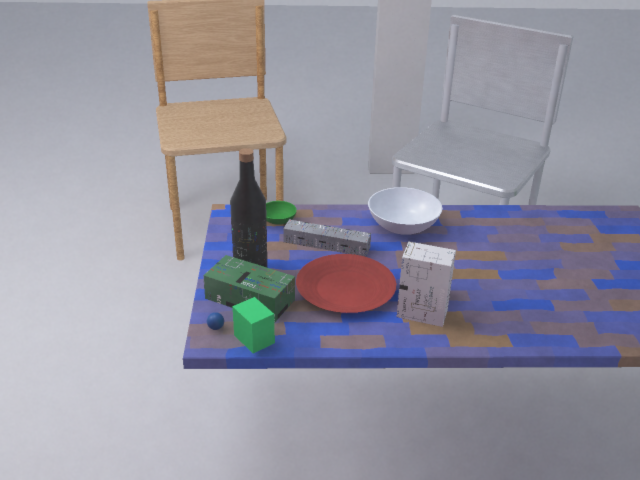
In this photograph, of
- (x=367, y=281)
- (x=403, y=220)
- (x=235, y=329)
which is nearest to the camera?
(x=235, y=329)

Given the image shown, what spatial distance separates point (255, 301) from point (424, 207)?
609 mm

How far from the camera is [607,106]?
4.134 m

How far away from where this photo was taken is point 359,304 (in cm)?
157.2

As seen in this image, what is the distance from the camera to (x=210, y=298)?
5.176 feet

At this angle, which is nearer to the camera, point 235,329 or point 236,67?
point 235,329

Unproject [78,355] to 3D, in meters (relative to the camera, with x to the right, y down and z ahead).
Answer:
(-0.756, 0.361, 2.322)

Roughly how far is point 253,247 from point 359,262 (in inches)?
9.99

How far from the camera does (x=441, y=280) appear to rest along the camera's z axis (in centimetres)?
146.4

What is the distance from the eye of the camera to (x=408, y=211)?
1894 mm

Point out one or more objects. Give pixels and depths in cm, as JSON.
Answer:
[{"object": "bottle", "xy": [248, 214], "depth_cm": 154.6}, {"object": "box", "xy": [425, 283], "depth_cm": 147.9}]

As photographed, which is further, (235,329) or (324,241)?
(324,241)

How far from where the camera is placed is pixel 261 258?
5.313 feet

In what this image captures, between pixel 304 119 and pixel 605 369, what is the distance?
213.1 cm

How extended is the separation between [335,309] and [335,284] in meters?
0.108

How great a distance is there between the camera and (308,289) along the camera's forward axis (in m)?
1.602

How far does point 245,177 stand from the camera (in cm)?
152.5

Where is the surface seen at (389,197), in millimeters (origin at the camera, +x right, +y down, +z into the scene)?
(178, -109, 1896)
